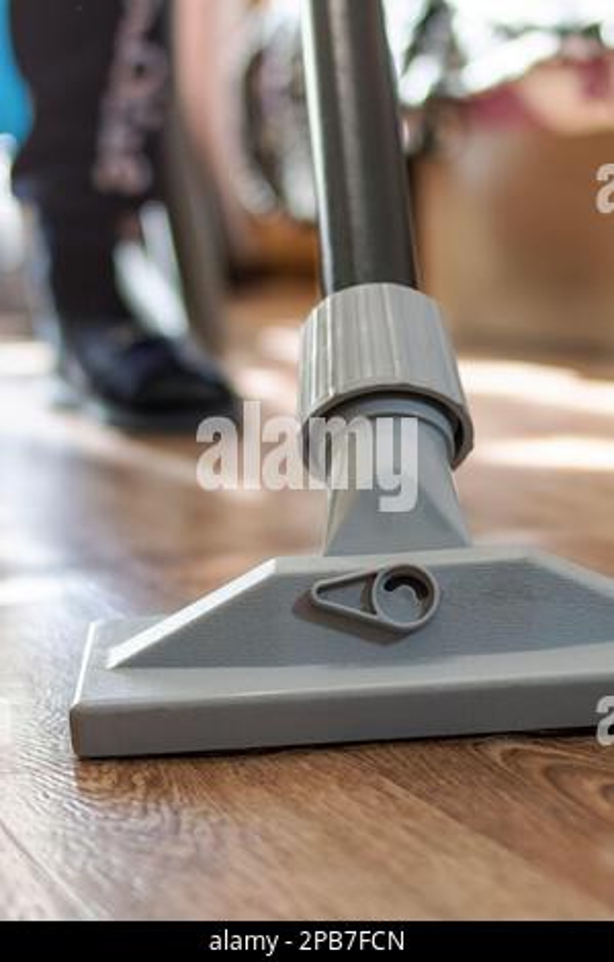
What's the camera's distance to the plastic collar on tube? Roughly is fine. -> 0.70 m.
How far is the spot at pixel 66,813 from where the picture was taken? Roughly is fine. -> About 0.63 m.
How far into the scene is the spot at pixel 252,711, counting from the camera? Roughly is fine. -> The spot at pixel 252,711 sits about 0.66 m away.
